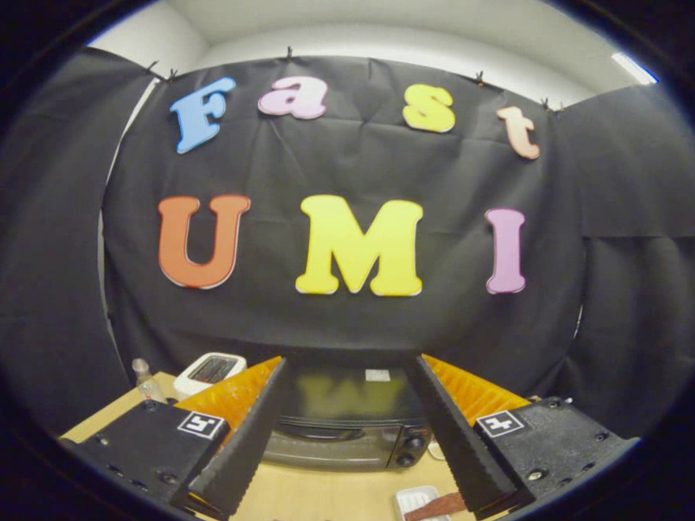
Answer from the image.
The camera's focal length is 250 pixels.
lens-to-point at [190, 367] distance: 468 mm
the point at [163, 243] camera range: 650 mm
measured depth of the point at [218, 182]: 680 mm
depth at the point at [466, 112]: 746 mm
